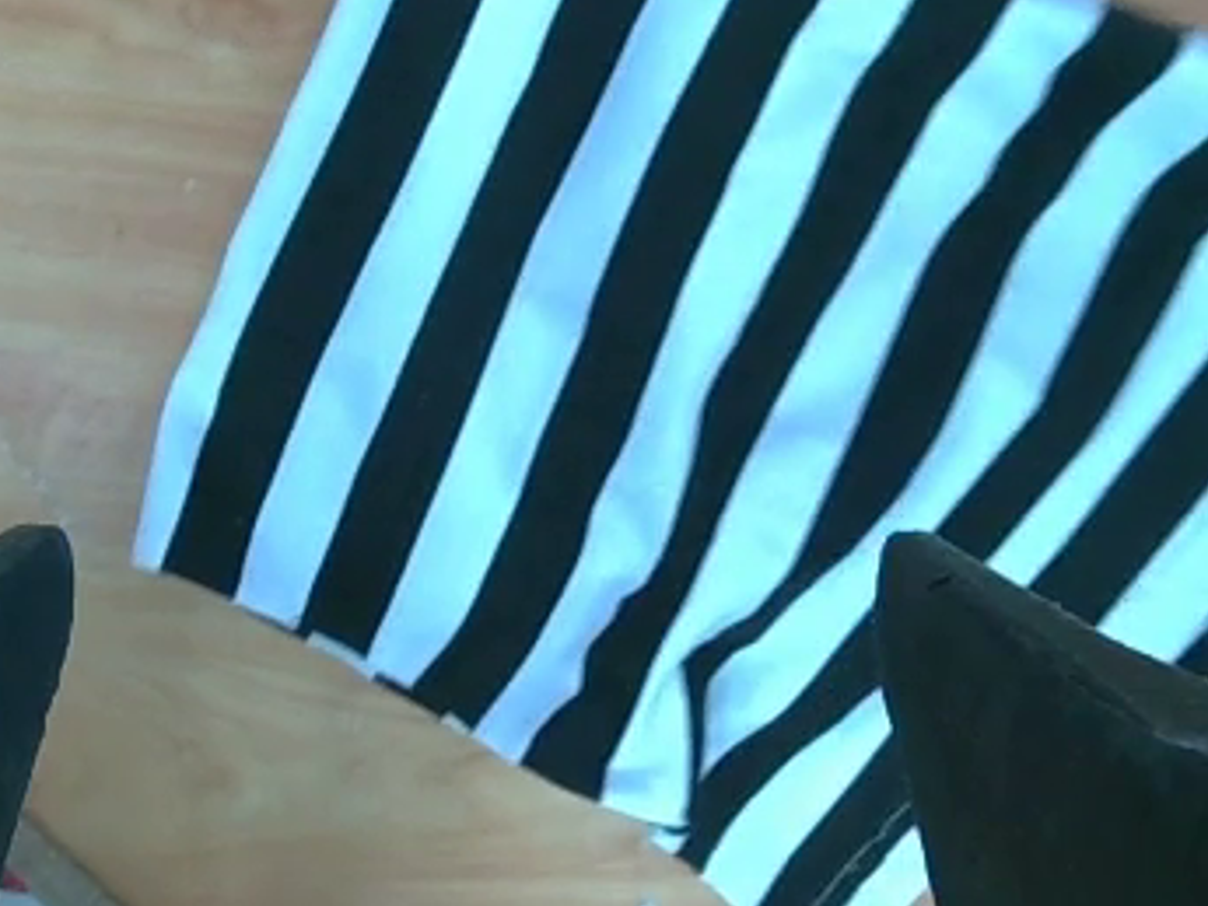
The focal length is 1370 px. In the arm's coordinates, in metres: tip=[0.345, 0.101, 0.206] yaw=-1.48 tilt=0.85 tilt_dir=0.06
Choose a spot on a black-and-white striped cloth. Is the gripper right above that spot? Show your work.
Black-and-white striped cloth: at (719, 229)
Where the gripper would land: (472, 467)
Error right in the picture: about 0.059 m
Error up in the picture: about 0.057 m
Picture right, in the arm's axes = (cos(yaw), sin(yaw)) = (cos(-1.48), sin(-1.48)) = (0.091, -0.996)
Picture up, in the arm's axes = (-sin(yaw), cos(yaw)) = (0.996, 0.091)
Move = error right * picture right + error up * picture up = 0.059 * (0.091, -0.996) + 0.057 * (0.996, 0.091) = (0.062, -0.054) m
New position = tip + move = (0.345, 0.101) + (0.062, -0.054) = (0.407, 0.047) m
Length of the move = sqrt(0.062^2 + (-0.054)^2) = 0.082 m
Lined up (within 0.02 m)? 0.082 >= 0.02, so no
